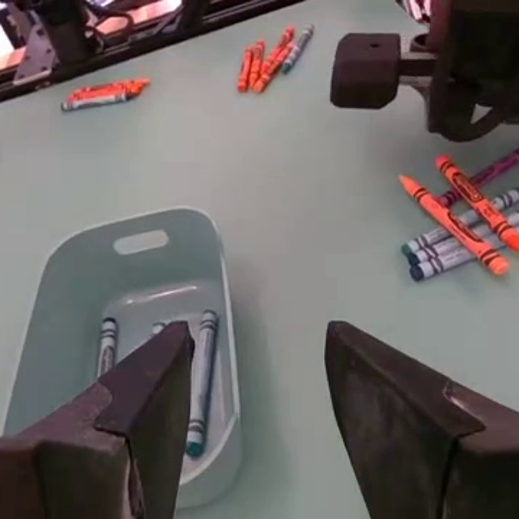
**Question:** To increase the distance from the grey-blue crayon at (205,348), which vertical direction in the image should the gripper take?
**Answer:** Up

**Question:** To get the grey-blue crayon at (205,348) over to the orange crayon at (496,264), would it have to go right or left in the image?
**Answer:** Right

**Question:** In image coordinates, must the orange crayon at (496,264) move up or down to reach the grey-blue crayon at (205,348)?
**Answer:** Down

